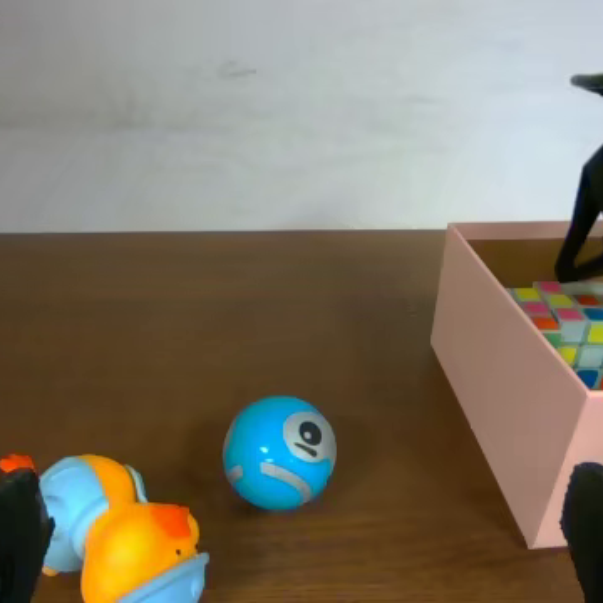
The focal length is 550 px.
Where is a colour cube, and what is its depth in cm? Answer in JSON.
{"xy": [587, 320], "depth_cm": 33.8}
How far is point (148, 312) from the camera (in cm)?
46.4
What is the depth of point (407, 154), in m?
0.584
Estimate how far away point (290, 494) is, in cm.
26.4
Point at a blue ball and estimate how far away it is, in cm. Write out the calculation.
Pixel: (278, 441)
Opposite edges: (279, 397), (279, 510)
Size in the image = 510 − 397 = 113 px
Real size ≈ 5.4 cm
Depth = focal length × real size ÷ size in the image = 550 × 5.4 ÷ 113 = 26.3 cm
